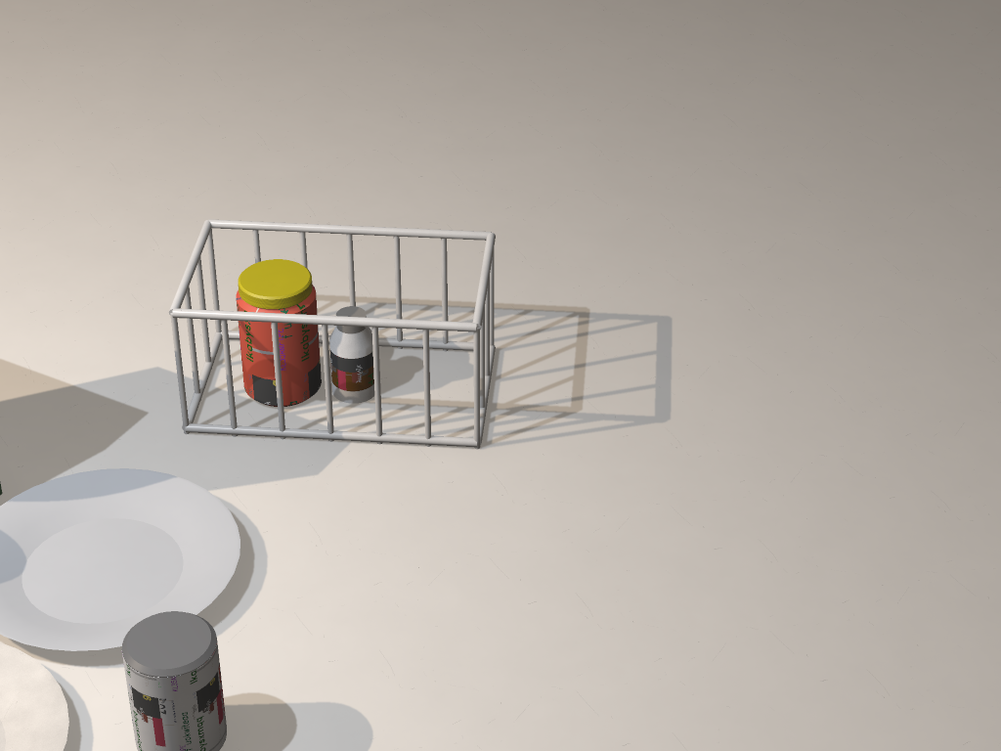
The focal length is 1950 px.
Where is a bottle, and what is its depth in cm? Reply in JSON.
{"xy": [352, 360], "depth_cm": 194.4}
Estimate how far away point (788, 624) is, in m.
1.710
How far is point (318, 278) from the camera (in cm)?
216.6
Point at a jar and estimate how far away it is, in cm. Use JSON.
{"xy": [294, 339], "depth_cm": 192.1}
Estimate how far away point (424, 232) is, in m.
1.967
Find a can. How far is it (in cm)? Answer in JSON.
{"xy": [175, 684], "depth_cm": 151.1}
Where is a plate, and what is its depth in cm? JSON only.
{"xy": [109, 555], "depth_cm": 177.6}
